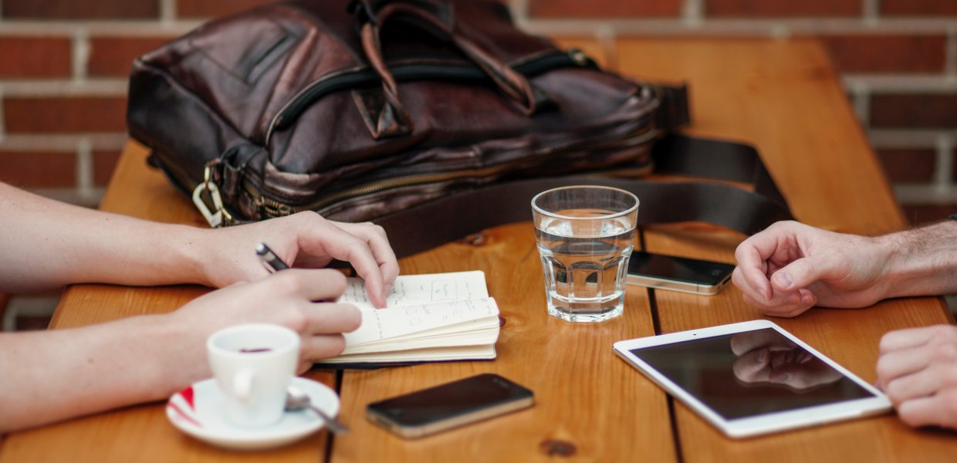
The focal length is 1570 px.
**how long the white tablet is?
(a) 194 mm (b) 316 mm**
a

**wondering how long the white saucer is
(a) 58 mm (b) 108 mm**
b

**How wide is the glass of water at 585,248 where the fingers would close on it?
(a) 72 mm (b) 47 mm (c) 113 mm**
a

**between the white saucer and the glass of water at 585,248 which is further from camera
(a) the glass of water (b) the white saucer**
a

